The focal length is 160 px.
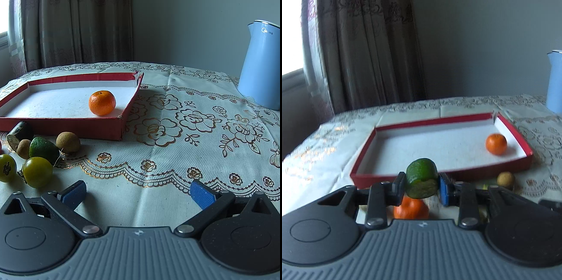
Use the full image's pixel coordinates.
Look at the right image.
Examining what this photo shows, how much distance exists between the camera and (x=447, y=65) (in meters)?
1.142

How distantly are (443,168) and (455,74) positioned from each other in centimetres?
105.4

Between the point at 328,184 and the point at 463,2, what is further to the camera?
the point at 463,2

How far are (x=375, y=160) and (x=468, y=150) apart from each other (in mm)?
193

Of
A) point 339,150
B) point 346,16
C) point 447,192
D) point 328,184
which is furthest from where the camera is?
point 346,16

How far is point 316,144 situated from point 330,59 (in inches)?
17.28

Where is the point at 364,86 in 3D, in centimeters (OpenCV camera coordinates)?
(-31.8, -29.1, 80.5)

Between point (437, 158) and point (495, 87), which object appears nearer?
point (437, 158)

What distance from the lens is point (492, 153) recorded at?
29.5cm

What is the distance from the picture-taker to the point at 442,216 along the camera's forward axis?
0.653ft

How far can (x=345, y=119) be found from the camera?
23.19 inches

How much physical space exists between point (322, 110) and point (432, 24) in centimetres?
101.2

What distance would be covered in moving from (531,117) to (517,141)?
0.689 ft

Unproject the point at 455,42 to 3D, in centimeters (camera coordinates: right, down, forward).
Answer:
(24.7, -72.5, 102.1)

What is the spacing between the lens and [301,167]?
1.089ft

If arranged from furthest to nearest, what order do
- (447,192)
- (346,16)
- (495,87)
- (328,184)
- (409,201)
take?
(495,87) > (346,16) > (328,184) > (409,201) > (447,192)

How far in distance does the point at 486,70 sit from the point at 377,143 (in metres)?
0.997

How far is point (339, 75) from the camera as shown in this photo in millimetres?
671

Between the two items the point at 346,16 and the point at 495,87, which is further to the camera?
the point at 495,87

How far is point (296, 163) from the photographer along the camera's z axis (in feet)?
1.154

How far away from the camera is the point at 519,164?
0.745 ft

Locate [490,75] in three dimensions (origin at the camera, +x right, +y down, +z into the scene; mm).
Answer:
(496, -467, 1022)

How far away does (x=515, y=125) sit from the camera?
377 millimetres
